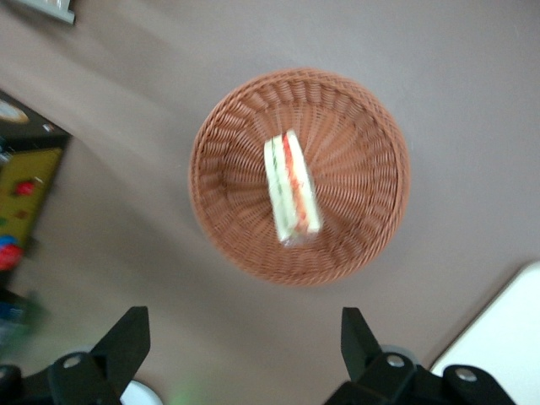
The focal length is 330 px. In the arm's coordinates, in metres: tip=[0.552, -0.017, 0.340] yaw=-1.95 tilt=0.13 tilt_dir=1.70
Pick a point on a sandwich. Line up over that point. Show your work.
Sandwich: pixel (293, 190)
Going straight down, the gripper lands at: (283, 207)
Offset right in the picture ~ 0.011 m
Offset up in the picture ~ 0.017 m
Picture right, in the arm's axes = (cos(yaw), sin(yaw)) = (cos(-1.95), sin(-1.95)) = (-0.370, -0.929)
Picture up, in the arm's axes = (-sin(yaw), cos(yaw)) = (0.929, -0.370)
Move = offset right * picture right + offset up * picture up = 0.011 * (-0.370, -0.929) + 0.017 * (0.929, -0.370) = (0.012, -0.017) m
Goal = tip + move = (0.552, -0.017) + (0.012, -0.017) = (0.564, -0.034) m
Distance to move = sqrt(0.012**2 + (-0.017)**2) = 0.021 m
Already lined up (within 0.02 m)? 0.021 >= 0.02, so no
